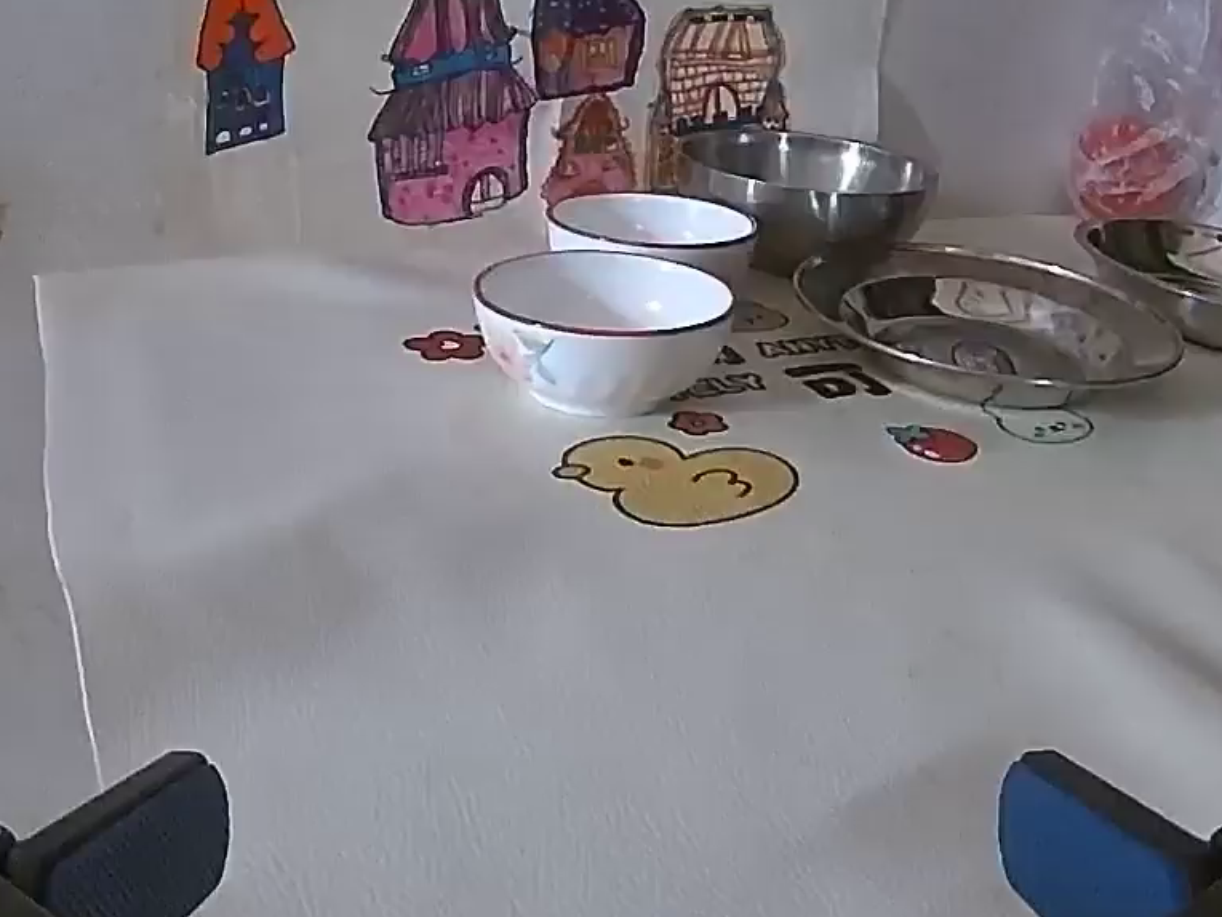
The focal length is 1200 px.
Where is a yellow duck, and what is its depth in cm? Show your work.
Pixel: (666, 488)
Edges: (556, 470), (786, 498)
Size in pixels = √((786 − 556)² + (498 − 470)²) = 232 px
Real size ≈ 7.0 cm
Depth = focal length × real size ÷ size in pixels = 1200 × 7.0 ÷ 232 = 36.2 cm
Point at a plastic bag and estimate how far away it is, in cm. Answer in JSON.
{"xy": [1181, 63], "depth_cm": 60.8}
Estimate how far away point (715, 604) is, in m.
0.304
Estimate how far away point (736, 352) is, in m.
0.469
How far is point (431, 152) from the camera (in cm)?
55.8
